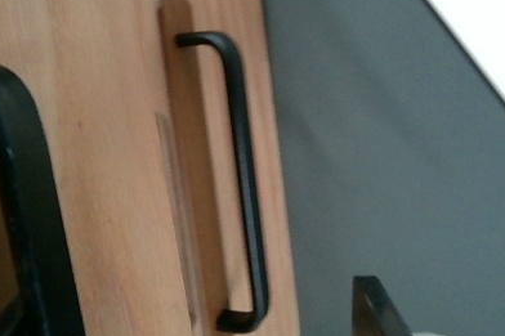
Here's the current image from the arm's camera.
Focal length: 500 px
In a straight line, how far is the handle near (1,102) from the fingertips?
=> About 8 cm from the handle near (1,102).
